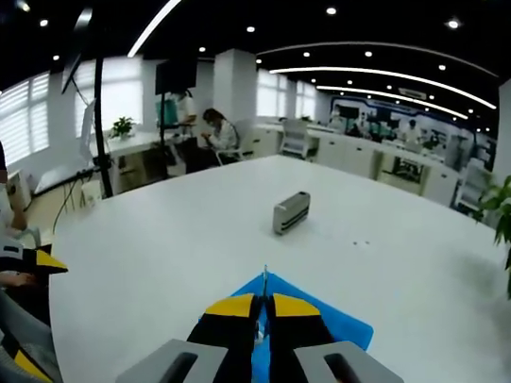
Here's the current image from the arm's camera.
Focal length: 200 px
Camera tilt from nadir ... 67°
